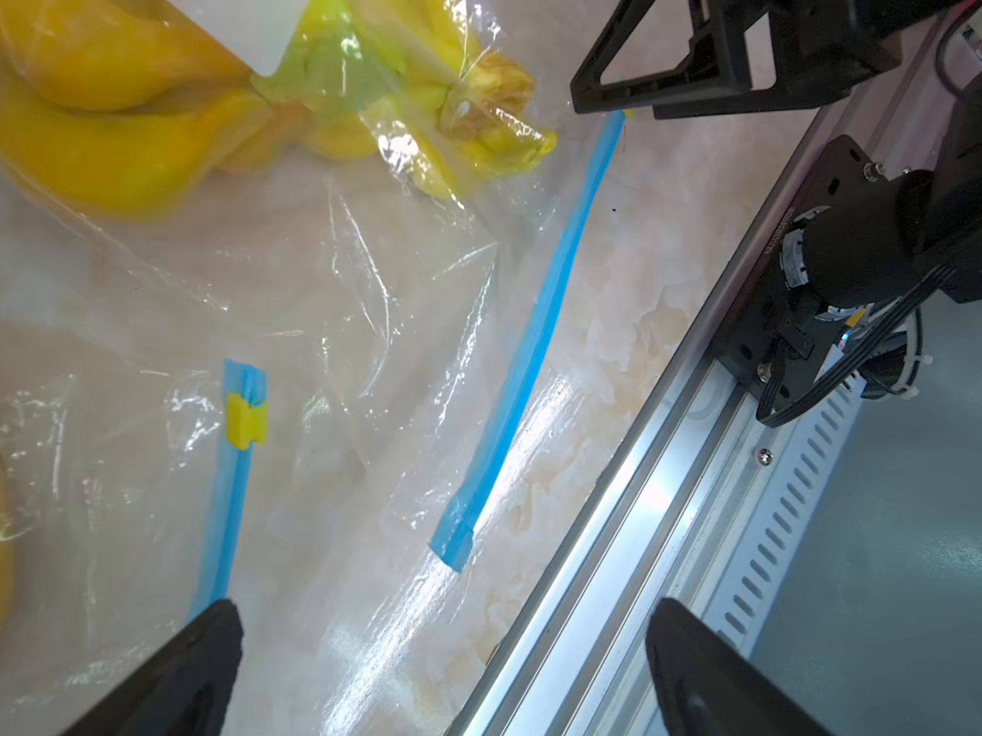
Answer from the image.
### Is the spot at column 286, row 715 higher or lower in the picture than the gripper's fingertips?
lower

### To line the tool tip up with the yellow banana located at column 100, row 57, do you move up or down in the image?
up

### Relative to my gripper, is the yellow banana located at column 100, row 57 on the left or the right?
left

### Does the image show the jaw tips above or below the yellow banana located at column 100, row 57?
below

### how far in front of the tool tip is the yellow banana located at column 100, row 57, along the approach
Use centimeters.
12.5 cm

